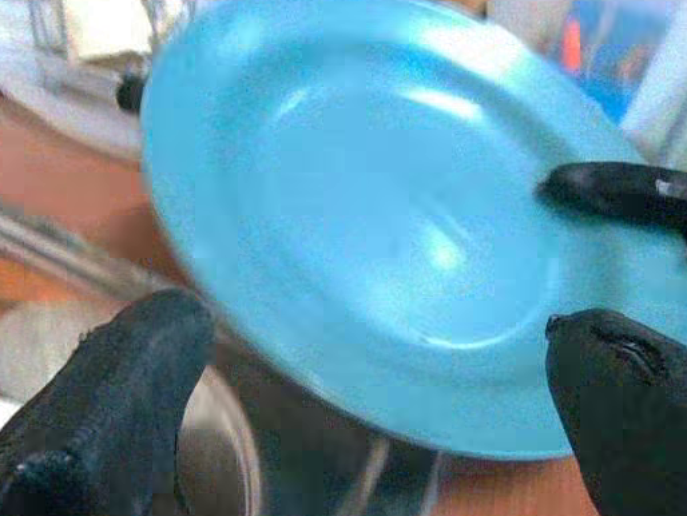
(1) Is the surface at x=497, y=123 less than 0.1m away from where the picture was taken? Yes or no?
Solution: no
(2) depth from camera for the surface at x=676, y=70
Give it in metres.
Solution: It's 0.620m away.
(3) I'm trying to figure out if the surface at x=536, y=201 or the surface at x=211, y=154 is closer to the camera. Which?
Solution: The surface at x=211, y=154, it seems.
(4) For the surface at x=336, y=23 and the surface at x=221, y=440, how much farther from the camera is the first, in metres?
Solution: By about 0.056m.
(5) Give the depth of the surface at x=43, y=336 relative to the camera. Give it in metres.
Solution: Approximately 0.253m.
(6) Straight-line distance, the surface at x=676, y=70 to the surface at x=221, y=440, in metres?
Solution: Around 0.660m.
